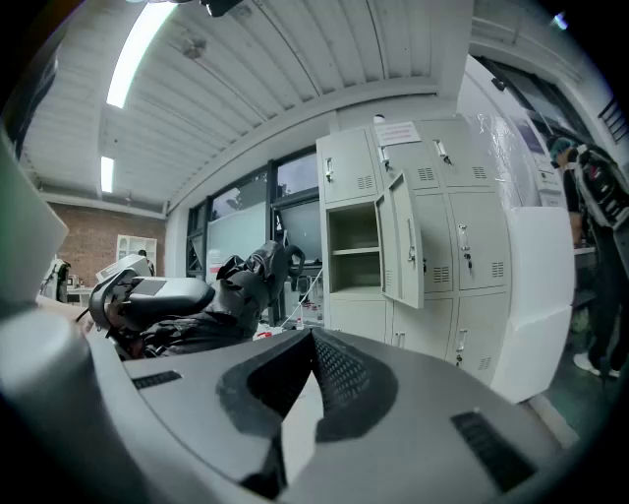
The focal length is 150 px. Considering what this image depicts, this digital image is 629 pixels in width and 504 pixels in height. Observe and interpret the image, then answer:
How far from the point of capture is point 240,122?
149.2 centimetres

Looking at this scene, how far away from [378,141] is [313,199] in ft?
3.43

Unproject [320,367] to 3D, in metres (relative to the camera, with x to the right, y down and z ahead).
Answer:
(0.004, 0.083, 0.091)

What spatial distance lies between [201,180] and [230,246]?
1.37 metres

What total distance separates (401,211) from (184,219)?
160.19 inches

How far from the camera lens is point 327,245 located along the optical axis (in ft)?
2.35

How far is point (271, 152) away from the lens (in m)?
1.84

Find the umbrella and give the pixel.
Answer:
(237, 284)

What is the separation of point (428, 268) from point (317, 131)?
1.92 meters

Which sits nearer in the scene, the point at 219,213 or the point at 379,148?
the point at 379,148

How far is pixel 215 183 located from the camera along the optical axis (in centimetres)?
230.7

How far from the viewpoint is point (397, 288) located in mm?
468

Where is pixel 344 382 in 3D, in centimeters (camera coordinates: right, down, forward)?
(1.6, 7.1, 6.5)

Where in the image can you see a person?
(571,192)

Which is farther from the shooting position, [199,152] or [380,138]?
[199,152]

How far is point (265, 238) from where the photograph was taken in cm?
177.0

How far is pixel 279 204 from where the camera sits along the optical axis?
1741 millimetres

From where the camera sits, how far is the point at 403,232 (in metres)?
0.45

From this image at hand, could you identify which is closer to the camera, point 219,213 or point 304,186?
point 304,186
